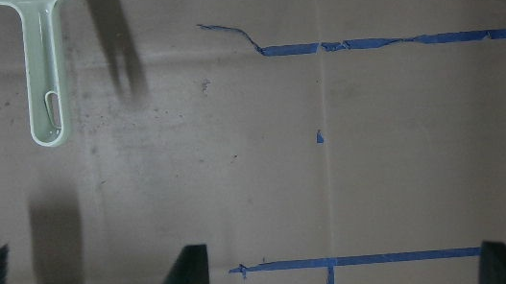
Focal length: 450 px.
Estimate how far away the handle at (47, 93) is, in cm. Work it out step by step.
True size ~ 13.0 cm
Opposite edges: (37, 2), (53, 146)
Apparent size = sqrt((53 - 37)**2 + (146 - 2)**2) = 145 px
Distance = focal length * true size / apparent size = 450 * 13.0 / 145 = 40.3 cm
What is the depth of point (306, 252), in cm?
49.7
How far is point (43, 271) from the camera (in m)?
0.50
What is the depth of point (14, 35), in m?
0.46
